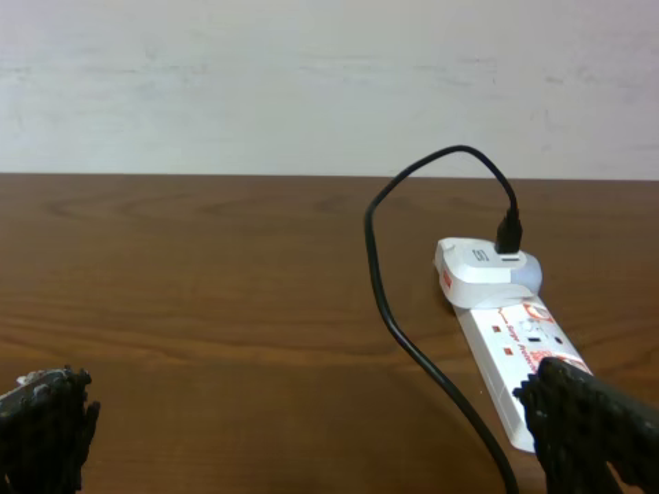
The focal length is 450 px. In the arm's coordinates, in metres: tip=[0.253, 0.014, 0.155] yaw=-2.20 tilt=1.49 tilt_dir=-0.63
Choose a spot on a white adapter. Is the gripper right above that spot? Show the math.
White adapter: pixel (489, 280)
Going straight down, the gripper lands: below the image
Gap right in the image ≈ 0.141 m
Gap up in the image ≈ 0.208 m
Image right, in the arm's axes = (cos(yaw), sin(yaw)) = (cos(-2.20), sin(-2.20)) = (-0.589, -0.808)
Image up, in the arm's axes = (-sin(yaw), cos(yaw)) = (0.808, -0.589)
Move = gap right × image right + gap up × image up = 0.141 × (-0.589, -0.808) + 0.208 × (0.808, -0.589) = (0.085, -0.236) m
Target = tip + move = (0.253, 0.014) + (0.085, -0.236) = (0.338, -0.222) m
Distance to move = √(0.085² + (-0.236)²) = 0.251 m
Lined up (within 0.02 m)? 0.251 ≥ 0.02, so no
